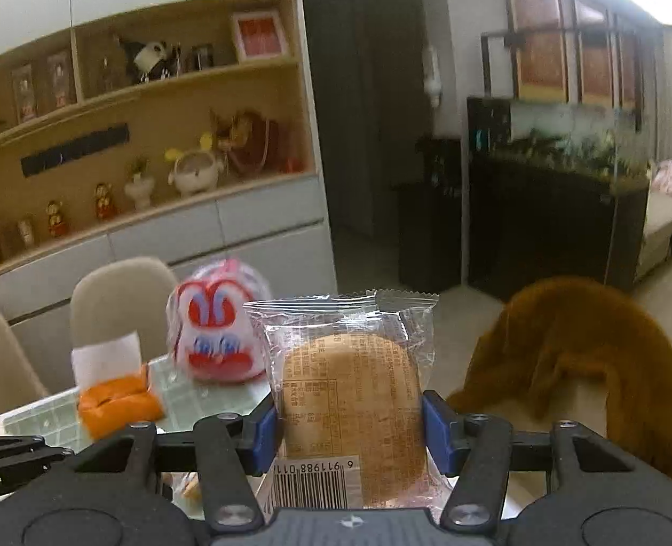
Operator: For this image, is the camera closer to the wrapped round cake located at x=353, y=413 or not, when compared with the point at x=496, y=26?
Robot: Yep
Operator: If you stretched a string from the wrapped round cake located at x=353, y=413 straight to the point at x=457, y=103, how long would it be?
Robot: 7.8 feet
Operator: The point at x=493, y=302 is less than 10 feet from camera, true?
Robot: Yep
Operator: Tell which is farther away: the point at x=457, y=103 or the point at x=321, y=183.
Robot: The point at x=457, y=103
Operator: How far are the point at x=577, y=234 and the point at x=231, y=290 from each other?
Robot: 5.6 feet
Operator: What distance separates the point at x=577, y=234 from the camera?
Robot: 5.5 feet
